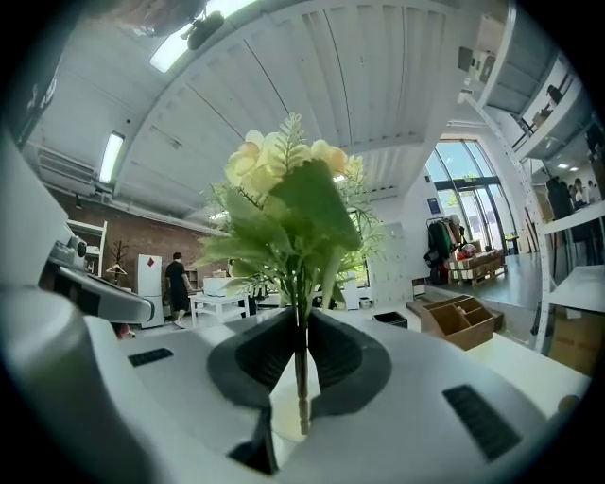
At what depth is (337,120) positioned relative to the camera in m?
1.54

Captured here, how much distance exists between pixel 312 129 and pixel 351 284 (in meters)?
2.98

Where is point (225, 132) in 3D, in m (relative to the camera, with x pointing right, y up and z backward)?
(-1.010, 1.433, -1.507)

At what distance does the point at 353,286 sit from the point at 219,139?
11.862ft

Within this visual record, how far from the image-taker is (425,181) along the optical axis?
10.034 ft

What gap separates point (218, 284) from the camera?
170.0 cm

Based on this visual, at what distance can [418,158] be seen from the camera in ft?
6.36

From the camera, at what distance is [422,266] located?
9.148 ft

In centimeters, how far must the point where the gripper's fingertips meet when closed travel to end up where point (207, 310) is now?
221.3

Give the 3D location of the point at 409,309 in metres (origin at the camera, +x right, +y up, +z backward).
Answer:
(1.991, -1.278, -2.091)

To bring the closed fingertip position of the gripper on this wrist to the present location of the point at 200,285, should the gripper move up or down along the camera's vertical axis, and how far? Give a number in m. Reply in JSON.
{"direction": "down", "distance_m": 1.310}

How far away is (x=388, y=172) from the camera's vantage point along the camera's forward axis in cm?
268.9

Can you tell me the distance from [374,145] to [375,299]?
2922mm

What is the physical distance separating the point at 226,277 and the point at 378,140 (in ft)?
10.05

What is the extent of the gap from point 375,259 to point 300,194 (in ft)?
10.64

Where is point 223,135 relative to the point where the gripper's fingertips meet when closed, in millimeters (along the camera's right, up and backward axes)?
(-1047, 1473, -1436)

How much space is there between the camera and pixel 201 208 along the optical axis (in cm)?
297.3

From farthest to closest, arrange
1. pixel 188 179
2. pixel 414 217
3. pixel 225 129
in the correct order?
pixel 414 217 → pixel 188 179 → pixel 225 129

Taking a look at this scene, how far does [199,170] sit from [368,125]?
280.6cm

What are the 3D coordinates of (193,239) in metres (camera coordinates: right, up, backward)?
(-3.236, 0.011, -3.692)

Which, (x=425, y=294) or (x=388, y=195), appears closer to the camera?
(x=425, y=294)

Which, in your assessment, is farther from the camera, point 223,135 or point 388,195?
point 388,195

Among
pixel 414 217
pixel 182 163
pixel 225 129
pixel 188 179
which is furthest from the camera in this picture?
pixel 414 217

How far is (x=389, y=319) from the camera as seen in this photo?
0.38m

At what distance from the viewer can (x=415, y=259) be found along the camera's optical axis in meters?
2.88

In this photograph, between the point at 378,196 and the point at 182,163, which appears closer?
the point at 182,163

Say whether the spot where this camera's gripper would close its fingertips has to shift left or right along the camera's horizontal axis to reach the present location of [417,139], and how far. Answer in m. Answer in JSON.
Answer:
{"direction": "right", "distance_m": 1.842}
